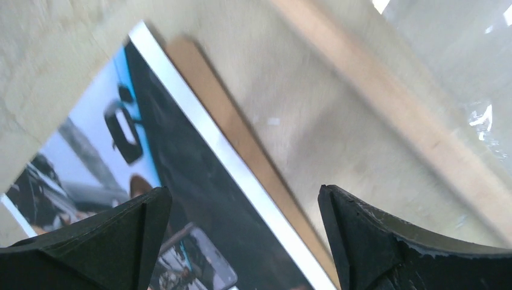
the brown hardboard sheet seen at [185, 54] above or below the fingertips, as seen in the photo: above
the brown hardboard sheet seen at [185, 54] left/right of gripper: left
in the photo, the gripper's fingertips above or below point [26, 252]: above
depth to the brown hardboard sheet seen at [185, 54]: 7.6 inches
